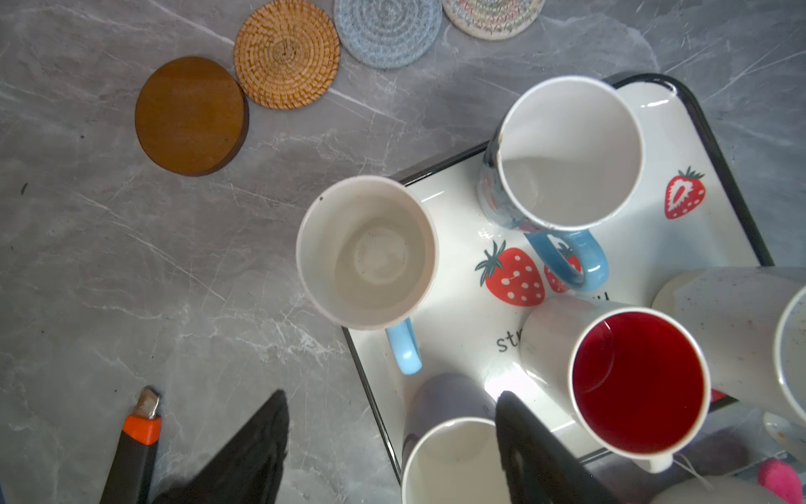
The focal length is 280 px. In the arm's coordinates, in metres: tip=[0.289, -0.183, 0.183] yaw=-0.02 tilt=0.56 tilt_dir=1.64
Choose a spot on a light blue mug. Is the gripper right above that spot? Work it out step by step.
Light blue mug: at (563, 156)
Where the gripper would land: (396, 350)
Error right in the picture ≈ 0.126 m
Error up in the picture ≈ 0.125 m
Picture right, in the arm's axes = (cos(yaw), sin(yaw)) = (cos(-0.02), sin(-0.02)) = (1.000, -0.020)
Picture up, in the arm's axes = (-sin(yaw), cos(yaw)) = (0.020, 1.000)
Move = error right * picture right + error up * picture up = 0.126 * (1.000, -0.020) + 0.125 * (0.020, 1.000) = (0.129, 0.122) m
Target = tip + move = (0.289, -0.183) + (0.129, 0.122) = (0.418, -0.061) m
Distance to move = sqrt(0.129^2 + 0.122^2) = 0.178 m
Lined up (within 0.02 m)? 0.178 >= 0.02, so no
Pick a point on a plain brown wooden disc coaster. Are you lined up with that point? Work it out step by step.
Plain brown wooden disc coaster: at (191, 111)
Where the gripper would land: (396, 350)
Error right in the picture ≈ -0.201 m
Error up in the picture ≈ 0.190 m
Picture right, in the arm's axes = (cos(yaw), sin(yaw)) = (cos(-0.02), sin(-0.02)) = (1.000, -0.020)
Picture up, in the arm's axes = (-sin(yaw), cos(yaw)) = (0.020, 1.000)
Move = error right * picture right + error up * picture up = -0.201 * (1.000, -0.020) + 0.190 * (0.020, 1.000) = (-0.197, 0.194) m
Target = tip + move = (0.289, -0.183) + (-0.197, 0.194) = (0.092, 0.011) m
Distance to move = sqrt((-0.197)^2 + 0.194^2) = 0.276 m
Lined up (within 0.02 m)? 0.276 >= 0.02, so no
